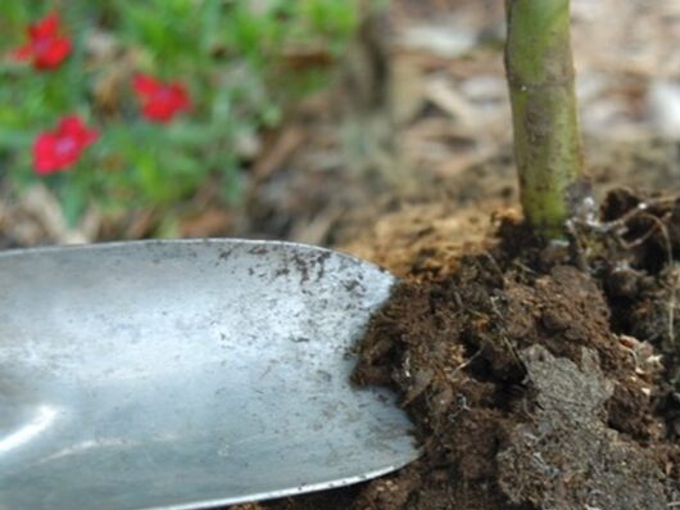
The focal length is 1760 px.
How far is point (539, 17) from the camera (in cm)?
54.2
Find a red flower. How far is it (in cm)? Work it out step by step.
Position in the image: (62, 145)
Edge pixels: (34, 167), (87, 126)
Span in pixels = √((87 − 34)² + (167 − 126)²) = 67 px
Actual span ≈ 3.0 cm
Distance from the camera = focal length × actual span / span in pixels = 1760 × 3.0 / 67 = 78.8 cm
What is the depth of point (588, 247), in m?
0.576
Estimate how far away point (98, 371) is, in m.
0.534
